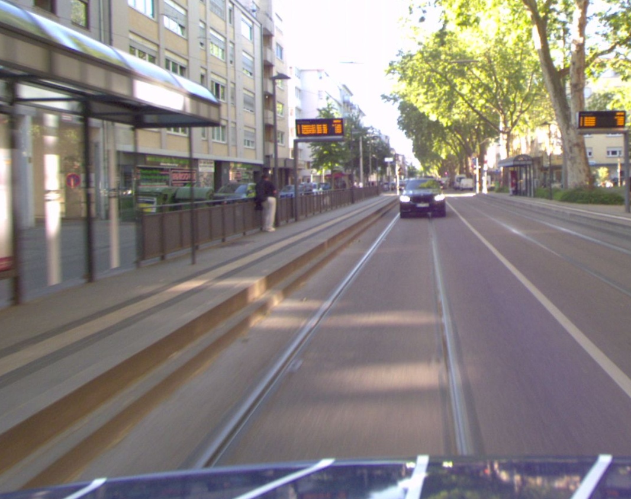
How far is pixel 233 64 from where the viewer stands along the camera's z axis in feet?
128

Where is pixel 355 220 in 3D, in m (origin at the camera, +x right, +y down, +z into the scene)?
(1.51, -1.01, 18.52)

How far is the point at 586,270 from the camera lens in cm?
893

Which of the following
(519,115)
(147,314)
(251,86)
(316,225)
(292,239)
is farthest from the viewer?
(519,115)

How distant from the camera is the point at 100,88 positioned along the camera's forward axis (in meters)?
5.72

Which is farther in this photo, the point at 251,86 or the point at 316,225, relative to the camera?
the point at 251,86

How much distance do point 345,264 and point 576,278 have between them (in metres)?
4.57

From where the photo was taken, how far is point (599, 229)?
46.1 feet

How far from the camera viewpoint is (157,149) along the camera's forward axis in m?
28.6

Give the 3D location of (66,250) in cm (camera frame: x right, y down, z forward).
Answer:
(-628, -9, 1593)

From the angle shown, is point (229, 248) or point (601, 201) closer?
point (229, 248)

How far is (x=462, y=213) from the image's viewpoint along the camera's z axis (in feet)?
81.6

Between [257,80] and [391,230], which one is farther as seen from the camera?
[257,80]

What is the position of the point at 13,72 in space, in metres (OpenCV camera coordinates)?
(-2.31, -1.43, 4.71)

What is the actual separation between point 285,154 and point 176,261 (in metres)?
42.1

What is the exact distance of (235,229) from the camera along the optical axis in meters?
13.5

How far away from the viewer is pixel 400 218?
75.3ft

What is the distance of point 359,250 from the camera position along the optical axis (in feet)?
43.4

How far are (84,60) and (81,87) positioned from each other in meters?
0.44

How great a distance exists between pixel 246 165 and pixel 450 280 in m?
34.8

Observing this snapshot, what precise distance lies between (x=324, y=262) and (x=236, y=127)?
101 feet

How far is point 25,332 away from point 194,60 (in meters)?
29.1

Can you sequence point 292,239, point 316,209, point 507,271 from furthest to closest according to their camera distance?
point 316,209, point 292,239, point 507,271
